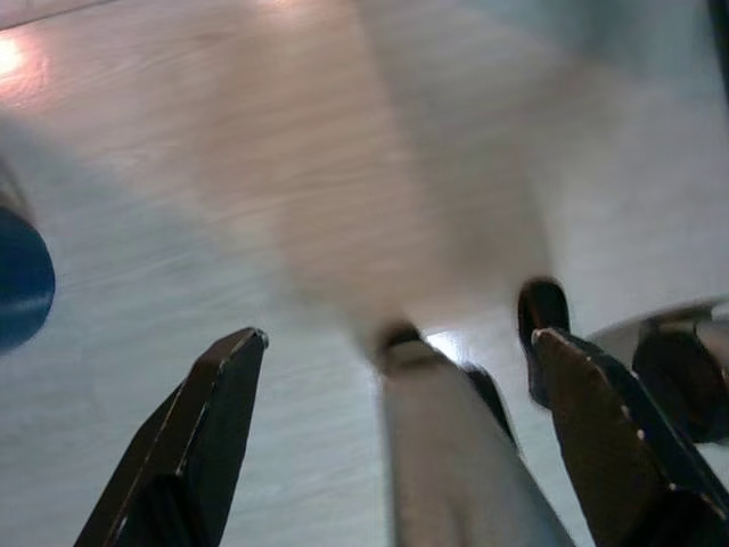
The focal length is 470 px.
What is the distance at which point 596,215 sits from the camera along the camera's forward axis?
62.5cm

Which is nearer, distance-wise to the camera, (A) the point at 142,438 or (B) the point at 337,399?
(A) the point at 142,438

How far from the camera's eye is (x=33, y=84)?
0.63m

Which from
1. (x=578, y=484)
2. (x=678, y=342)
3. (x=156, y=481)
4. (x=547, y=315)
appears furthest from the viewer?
(x=547, y=315)

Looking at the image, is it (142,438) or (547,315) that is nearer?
(142,438)

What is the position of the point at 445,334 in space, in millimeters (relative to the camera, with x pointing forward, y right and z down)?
(636, 106, 85)

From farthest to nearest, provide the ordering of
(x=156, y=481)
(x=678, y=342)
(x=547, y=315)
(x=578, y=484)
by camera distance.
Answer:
(x=547, y=315) → (x=678, y=342) → (x=578, y=484) → (x=156, y=481)

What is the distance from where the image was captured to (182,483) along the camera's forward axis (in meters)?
0.07

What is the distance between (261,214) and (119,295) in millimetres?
233

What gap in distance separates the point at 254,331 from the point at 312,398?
1.870 feet

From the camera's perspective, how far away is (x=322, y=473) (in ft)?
2.15

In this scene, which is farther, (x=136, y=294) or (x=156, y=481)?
(x=136, y=294)

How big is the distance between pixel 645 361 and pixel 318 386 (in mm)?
422

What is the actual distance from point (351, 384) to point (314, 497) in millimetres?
175

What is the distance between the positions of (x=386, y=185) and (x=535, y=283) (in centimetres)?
24.1

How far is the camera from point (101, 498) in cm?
6.3

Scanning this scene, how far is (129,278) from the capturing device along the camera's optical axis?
2.121 ft

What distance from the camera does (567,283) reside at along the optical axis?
62.8cm

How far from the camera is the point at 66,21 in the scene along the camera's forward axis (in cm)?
61.7

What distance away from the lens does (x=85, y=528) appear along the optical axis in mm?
65

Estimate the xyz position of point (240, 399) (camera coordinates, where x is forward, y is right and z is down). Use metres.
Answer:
(0.094, -0.026, 0.026)

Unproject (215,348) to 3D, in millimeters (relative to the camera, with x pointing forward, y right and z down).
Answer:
(92, -30, 15)

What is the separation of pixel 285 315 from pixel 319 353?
7.1cm
